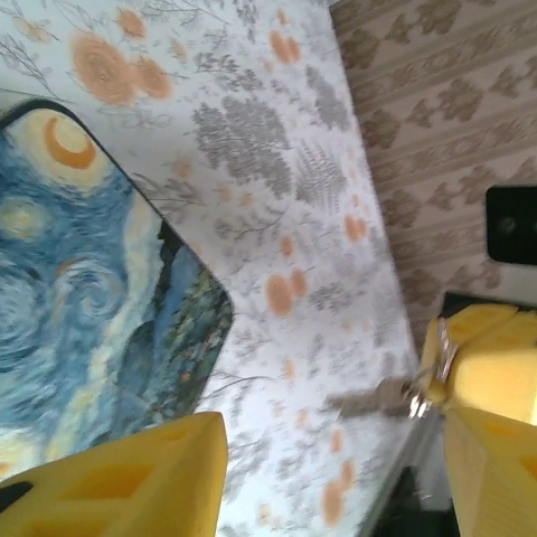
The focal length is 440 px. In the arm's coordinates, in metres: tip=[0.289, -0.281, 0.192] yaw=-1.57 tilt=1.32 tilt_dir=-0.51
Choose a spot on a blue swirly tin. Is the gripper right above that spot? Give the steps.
Blue swirly tin: at (68, 291)
Spot straight below the gripper: left of the image
Offset right in the image ≈ -0.013 m, ignoring height (the point only appears right of the landing spot because of the viewpoint)
Offset up in the image ≈ 0.053 m
Image right, in the arm's axes = (cos(yaw), sin(yaw)) = (cos(-1.57), sin(-1.57)) = (0.001, -1.000)
Image up, in the arm's axes = (-sin(yaw), cos(yaw)) = (1.000, 0.001)
Move = offset right × image right + offset up × image up = -0.013 × (0.001, -1.000) + 0.053 × (1.000, 0.001) = (0.053, 0.013) m
New position = tip + move = (0.289, -0.281) + (0.053, 0.013) = (0.342, -0.268) m
Distance to move = √(0.053² + 0.013²) = 0.055 m
Lined up (within 0.02 m)? 0.055 ≥ 0.02, so no
